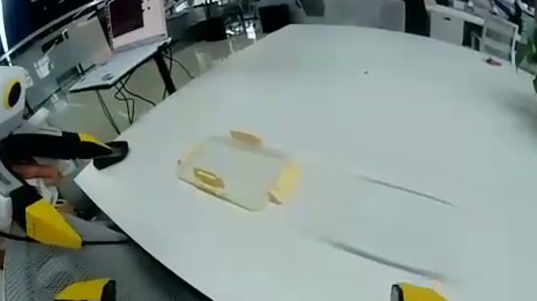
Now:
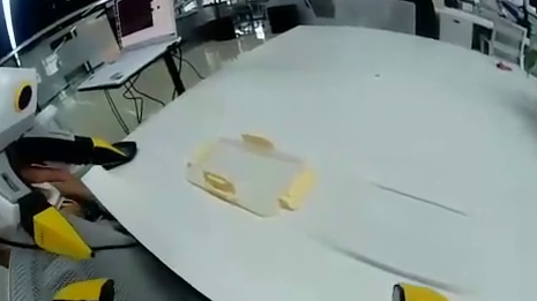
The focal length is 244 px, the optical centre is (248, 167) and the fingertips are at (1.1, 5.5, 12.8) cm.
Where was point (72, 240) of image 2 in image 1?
[63, 230]
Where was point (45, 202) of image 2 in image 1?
[36, 194]
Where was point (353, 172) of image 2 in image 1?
[341, 166]
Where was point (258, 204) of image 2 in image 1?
[247, 199]
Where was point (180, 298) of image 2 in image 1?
[174, 293]
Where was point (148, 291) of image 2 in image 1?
[142, 286]
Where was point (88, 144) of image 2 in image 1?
[75, 139]
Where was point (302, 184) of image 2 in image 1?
[289, 178]
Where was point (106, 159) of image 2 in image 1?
[91, 153]
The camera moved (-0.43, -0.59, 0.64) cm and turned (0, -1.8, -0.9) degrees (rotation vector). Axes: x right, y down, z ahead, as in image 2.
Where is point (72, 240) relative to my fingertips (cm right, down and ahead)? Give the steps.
In image 1: (63, 230)
Lens distortion: too large to triangulate
Estimated depth ≈ 13.7 cm
Right of the camera ≈ -12.8 cm
Down from the camera ≈ 5.3 cm
From the fingertips = (right, down, depth) - fingertips = (-12.8, 5.3, 13.7) - (1.1, 5.5, 12.8) = (-13.9, -0.2, 0.9) cm
Between the fingers? no
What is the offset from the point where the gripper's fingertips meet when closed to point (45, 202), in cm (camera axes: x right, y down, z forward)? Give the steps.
In image 1: (36, 194)
Lens distortion: large, but it mostly cancels out here
Without the rotation = (36, 194) rotated by (0, 1.8, 0.9) degrees = (49, 190)
Disparity in y = 190 - 202 = -12 px
Pixels from centre = 190 - 167 = 23 px
Depth = (focal length × move down - pixels from centre × move ahead) / disparity = (244 × (-0.59) - 23 × 0.64) / (-12) = (-143.96 - 14.72) / (-12) = -158.68 / (-12) = 13.2 cm
Right of the camera ≈ -14.9 cm
Down from the camera ≈ 2.6 cm
From the fingertips = (right, down, depth) - fingertips = (-14.9, 2.6, 13.2) - (1.1, 5.5, 12.8) = (-16.0, -2.9, 0.4) cm
Between the fingers? no
